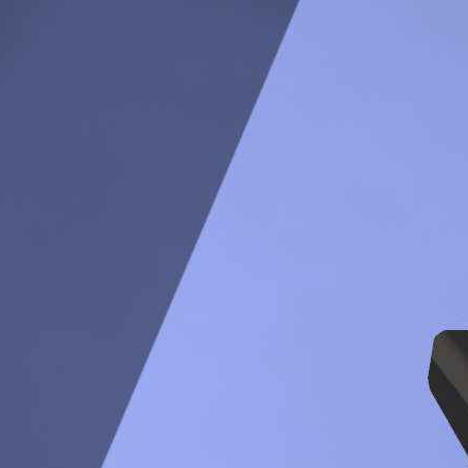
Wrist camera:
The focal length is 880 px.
Looking through the wrist camera, the vertical separation between the gripper's forward line and the surface at (7, 12) is 0.038 m up.
In the gripper's forward direction, the gap from the tips to the bin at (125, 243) measures 0.080 m.
The left-right offset of the surface at (7, 12) with respect to the end effector is 0.030 m to the left.
Measured from the camera, the surface at (425, 351) is 0.197 m away.
The lateral correction needed for the surface at (425, 351) is to the right.
